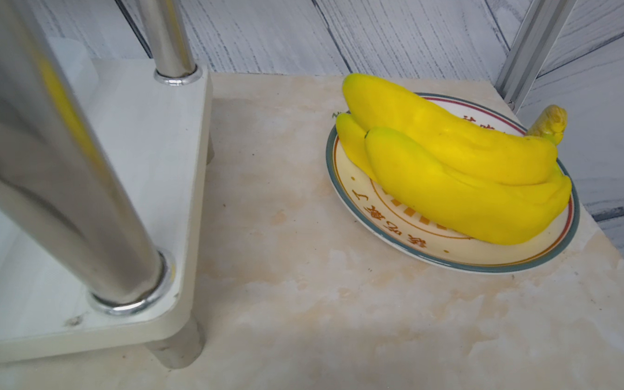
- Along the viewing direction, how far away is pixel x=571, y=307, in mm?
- Roughly 184 mm from the viewpoint.
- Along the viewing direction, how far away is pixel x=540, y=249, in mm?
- Roughly 187 mm from the viewpoint.
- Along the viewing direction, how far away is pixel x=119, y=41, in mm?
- Roughly 389 mm from the viewpoint.
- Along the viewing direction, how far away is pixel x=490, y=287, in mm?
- Roughly 193 mm from the viewpoint.
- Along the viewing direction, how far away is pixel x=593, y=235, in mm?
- Roughly 226 mm from the viewpoint.
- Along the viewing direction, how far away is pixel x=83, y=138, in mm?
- Roughly 85 mm from the viewpoint.
